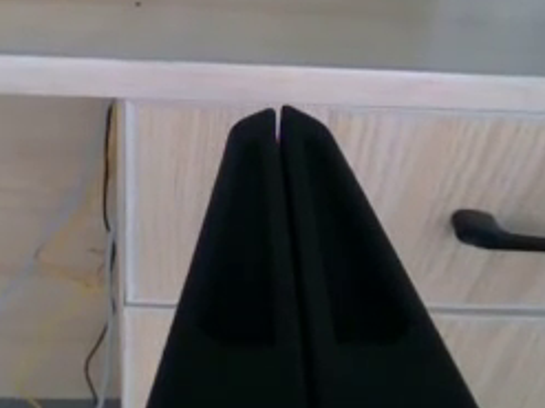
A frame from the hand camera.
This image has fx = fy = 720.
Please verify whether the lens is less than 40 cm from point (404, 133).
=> yes
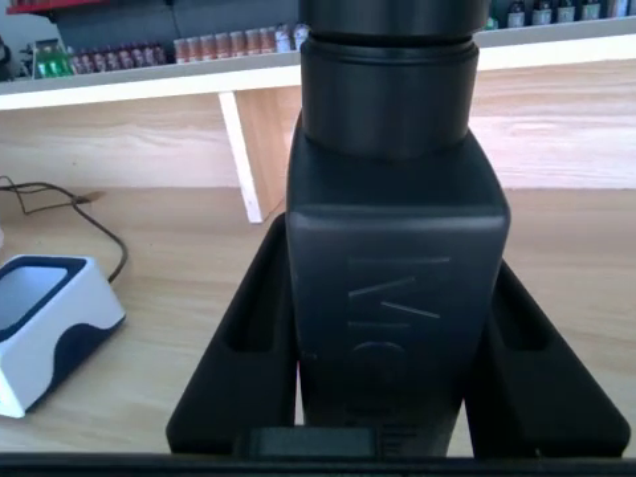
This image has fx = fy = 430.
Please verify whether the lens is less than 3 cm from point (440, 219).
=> no
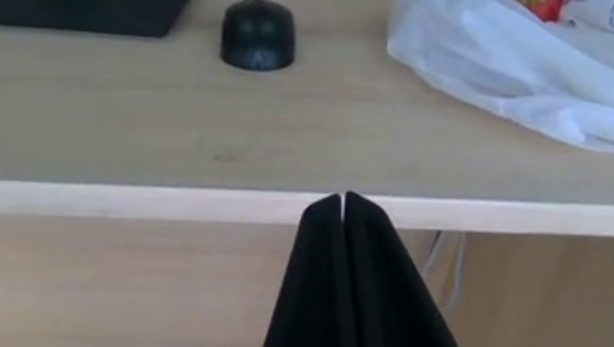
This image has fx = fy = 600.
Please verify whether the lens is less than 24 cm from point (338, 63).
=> no
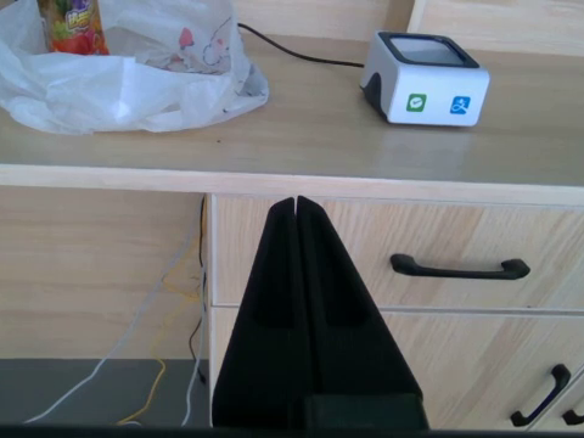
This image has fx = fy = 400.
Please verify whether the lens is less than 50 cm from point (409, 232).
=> yes
